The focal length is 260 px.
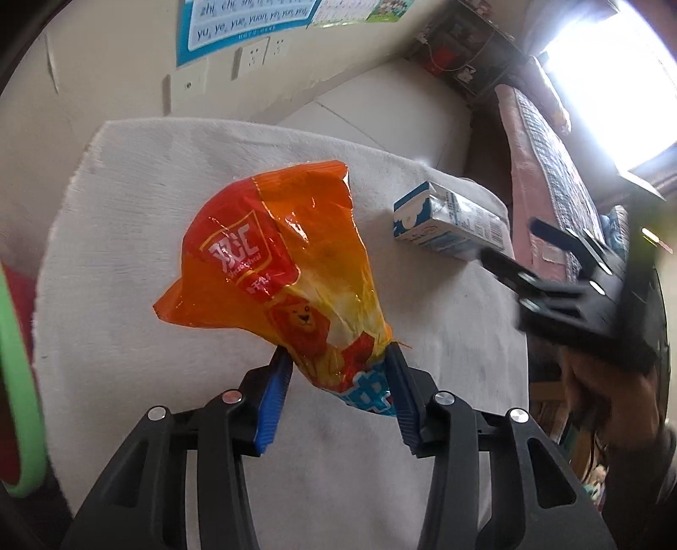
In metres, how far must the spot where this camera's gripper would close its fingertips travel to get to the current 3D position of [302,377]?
0.057

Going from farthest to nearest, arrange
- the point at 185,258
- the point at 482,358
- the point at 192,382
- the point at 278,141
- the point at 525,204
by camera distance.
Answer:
the point at 525,204, the point at 482,358, the point at 278,141, the point at 192,382, the point at 185,258

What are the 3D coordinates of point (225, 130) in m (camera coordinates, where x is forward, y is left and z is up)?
(0.188, 0.102, 0.139)

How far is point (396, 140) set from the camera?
98.1cm

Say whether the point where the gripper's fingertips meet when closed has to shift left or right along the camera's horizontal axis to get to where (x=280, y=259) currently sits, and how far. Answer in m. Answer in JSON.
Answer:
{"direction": "left", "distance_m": 0.022}

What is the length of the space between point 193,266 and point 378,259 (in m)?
0.156

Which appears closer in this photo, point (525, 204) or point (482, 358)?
point (482, 358)

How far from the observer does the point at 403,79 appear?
1.207 m

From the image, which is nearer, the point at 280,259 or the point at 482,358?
the point at 280,259

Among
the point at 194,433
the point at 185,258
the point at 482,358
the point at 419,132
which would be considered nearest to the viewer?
the point at 194,433

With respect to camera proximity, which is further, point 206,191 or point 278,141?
point 278,141

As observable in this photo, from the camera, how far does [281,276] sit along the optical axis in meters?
0.095

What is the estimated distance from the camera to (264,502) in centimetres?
13.3

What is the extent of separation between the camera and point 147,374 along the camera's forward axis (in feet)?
0.420

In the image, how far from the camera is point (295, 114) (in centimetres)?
79.3

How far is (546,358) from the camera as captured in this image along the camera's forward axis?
48.3 cm

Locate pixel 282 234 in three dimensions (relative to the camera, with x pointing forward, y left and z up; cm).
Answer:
(9.7, 2.2, 1.9)

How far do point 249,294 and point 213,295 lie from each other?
17 millimetres

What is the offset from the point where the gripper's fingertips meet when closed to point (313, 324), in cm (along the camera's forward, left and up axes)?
(-3.2, 0.9, 2.0)

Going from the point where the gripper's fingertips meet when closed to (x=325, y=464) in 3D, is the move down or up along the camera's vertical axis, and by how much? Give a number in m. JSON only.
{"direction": "down", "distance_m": 0.098}

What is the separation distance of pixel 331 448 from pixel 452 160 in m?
1.350

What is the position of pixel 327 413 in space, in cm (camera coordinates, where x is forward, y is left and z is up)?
(17.1, 0.8, -9.2)

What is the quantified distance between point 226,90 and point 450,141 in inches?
47.57

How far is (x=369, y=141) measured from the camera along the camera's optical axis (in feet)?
2.983

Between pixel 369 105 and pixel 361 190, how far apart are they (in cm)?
105.3

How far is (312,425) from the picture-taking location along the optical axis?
16.4 cm

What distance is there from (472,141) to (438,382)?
146.1 centimetres
